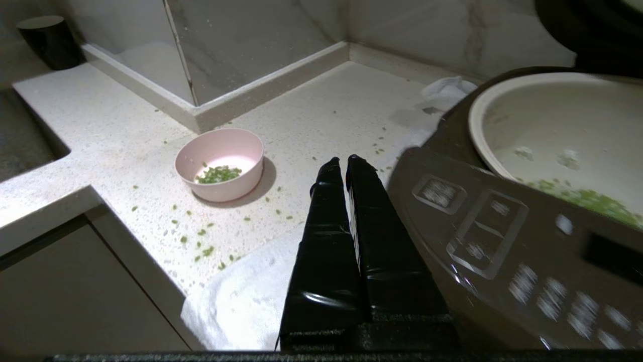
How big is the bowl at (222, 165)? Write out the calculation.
Actual span ~ 12.0 cm
Edges: (175, 165), (262, 165)
Span in the image = 262 - 175 = 87 px
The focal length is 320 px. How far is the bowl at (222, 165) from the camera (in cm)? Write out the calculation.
Depth = focal length * actual span / span in the image = 320 * 12.0 / 87 = 44.1 cm
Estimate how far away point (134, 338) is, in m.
0.682
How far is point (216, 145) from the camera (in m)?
0.475
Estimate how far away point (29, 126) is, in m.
0.758
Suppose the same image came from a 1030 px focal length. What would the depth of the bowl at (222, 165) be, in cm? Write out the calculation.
Depth = focal length * actual span / span in the image = 1030 * 12.0 / 87 = 142.1 cm
